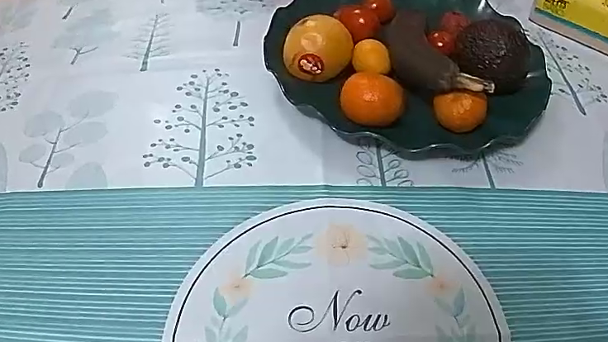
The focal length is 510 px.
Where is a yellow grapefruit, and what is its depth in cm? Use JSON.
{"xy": [317, 45], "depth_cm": 35.9}
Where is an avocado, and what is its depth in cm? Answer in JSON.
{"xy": [492, 56], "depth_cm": 35.1}
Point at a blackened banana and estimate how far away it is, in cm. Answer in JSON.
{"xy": [420, 52], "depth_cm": 34.5}
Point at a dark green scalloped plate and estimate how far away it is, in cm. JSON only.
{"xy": [515, 126], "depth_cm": 35.3}
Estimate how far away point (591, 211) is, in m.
0.34
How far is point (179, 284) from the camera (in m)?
0.30
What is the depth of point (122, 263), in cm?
31.0
